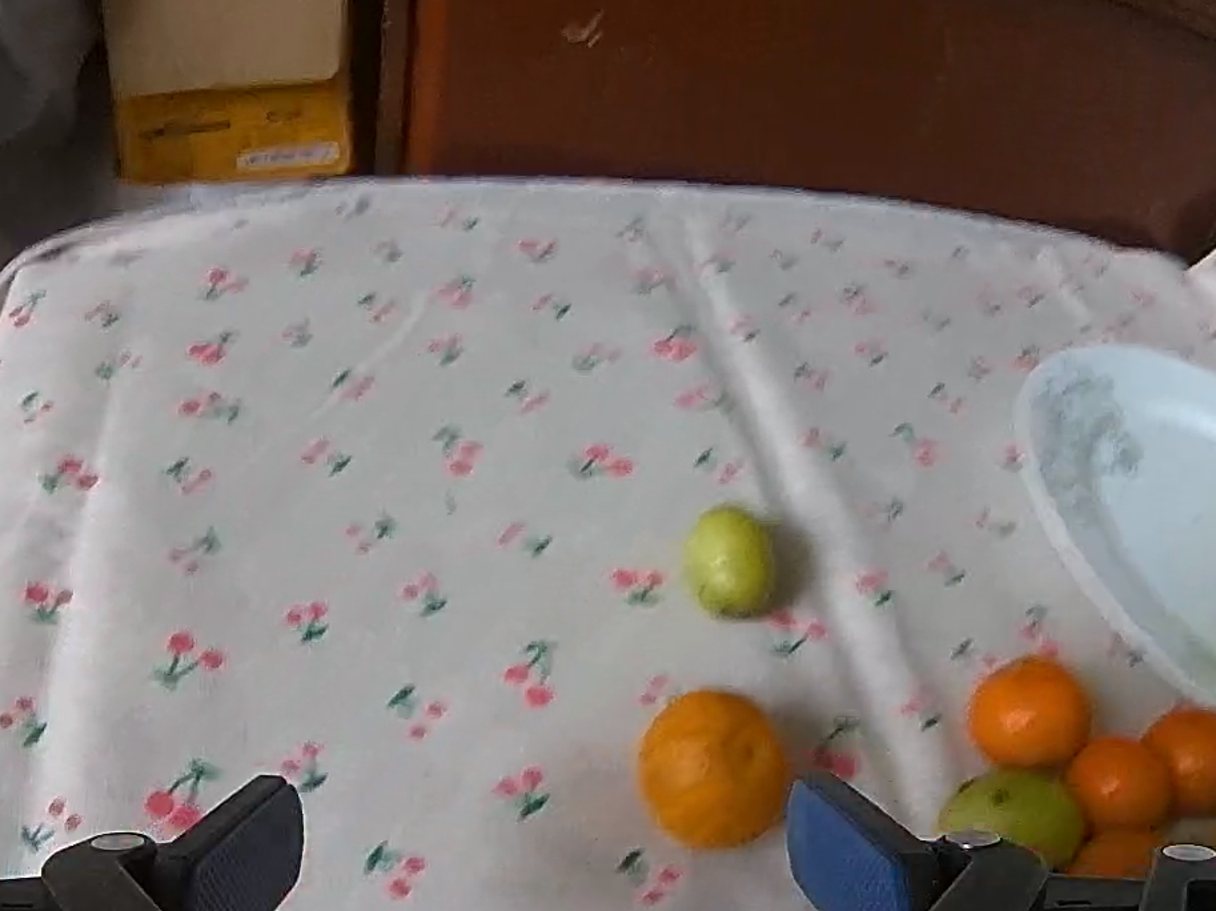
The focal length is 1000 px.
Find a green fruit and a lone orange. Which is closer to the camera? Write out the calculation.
Green fruit: pixel (731, 560), depth ≈ 25.3 cm
Lone orange: pixel (709, 765), depth ≈ 20.3 cm
Comparison: 20.3 < 25.3
Answer: lone orange
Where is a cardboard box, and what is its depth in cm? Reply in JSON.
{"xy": [229, 19], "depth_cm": 43.1}
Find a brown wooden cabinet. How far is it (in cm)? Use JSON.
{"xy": [814, 29], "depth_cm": 35.6}
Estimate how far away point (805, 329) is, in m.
0.354
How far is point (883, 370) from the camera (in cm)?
34.5
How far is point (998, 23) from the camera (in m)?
0.355
